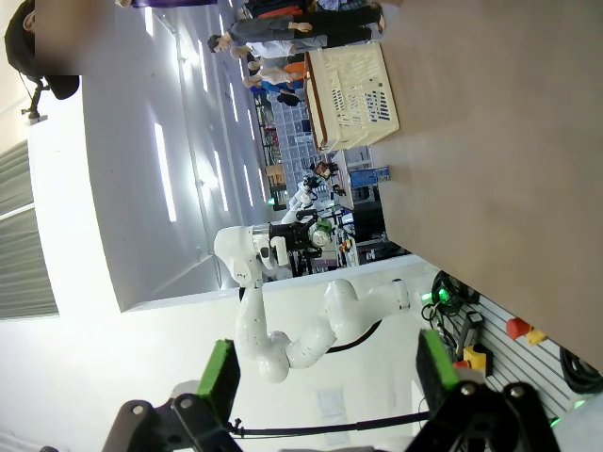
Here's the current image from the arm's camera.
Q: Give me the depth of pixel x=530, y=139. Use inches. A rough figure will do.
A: 12 in
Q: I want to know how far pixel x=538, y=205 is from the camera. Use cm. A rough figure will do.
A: 33 cm
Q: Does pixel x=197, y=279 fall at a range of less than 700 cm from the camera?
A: Yes
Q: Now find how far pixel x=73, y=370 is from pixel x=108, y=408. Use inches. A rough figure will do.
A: 15 in
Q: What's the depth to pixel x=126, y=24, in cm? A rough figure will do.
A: 230 cm
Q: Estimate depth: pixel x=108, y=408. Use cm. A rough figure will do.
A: 214 cm
